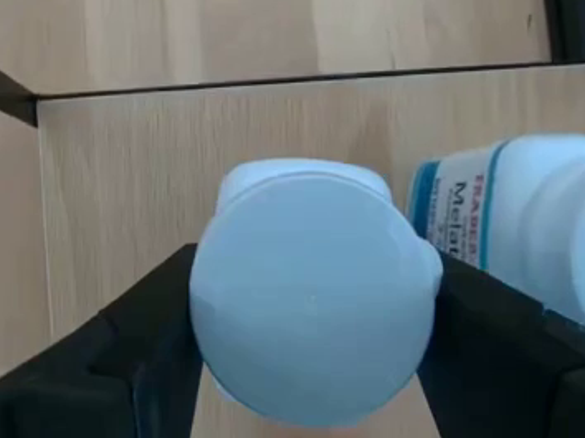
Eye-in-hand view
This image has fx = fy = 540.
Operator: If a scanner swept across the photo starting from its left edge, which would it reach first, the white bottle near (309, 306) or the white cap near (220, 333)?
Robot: the white cap
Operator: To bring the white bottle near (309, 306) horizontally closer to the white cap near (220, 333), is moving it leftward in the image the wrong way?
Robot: no
